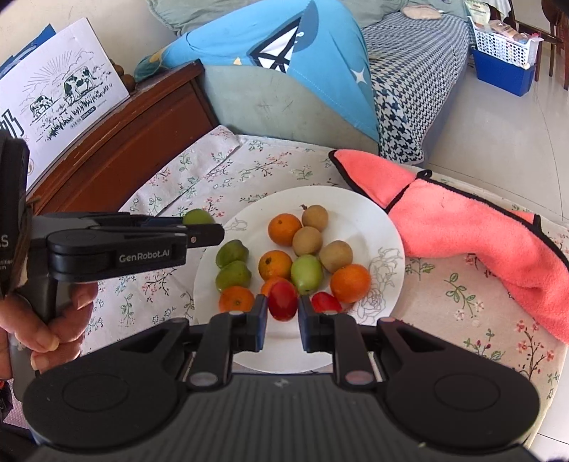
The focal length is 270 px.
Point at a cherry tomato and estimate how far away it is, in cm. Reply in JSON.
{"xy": [283, 302], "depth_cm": 13.4}
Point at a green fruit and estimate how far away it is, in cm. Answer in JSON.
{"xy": [232, 251], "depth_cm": 25.8}
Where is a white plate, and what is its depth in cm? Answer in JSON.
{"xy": [356, 222], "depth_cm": 25.4}
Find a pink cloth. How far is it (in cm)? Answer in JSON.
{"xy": [437, 222], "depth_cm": 20.1}
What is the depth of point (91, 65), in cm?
29.1
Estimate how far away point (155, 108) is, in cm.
38.1
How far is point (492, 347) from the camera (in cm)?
14.7
